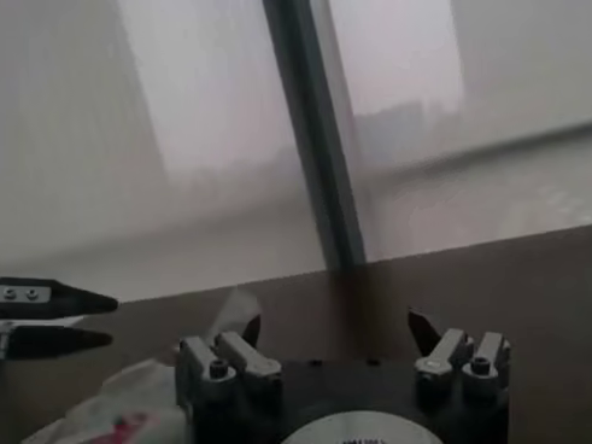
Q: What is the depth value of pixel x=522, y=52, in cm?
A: 78.7 centimetres
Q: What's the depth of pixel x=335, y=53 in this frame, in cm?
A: 88.9 centimetres
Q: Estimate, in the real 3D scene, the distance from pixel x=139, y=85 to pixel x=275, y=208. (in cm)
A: 44.4 centimetres
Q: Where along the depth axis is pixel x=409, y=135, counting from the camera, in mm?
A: 880 millimetres
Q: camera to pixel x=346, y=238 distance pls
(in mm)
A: 934 millimetres
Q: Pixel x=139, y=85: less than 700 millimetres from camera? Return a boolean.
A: false
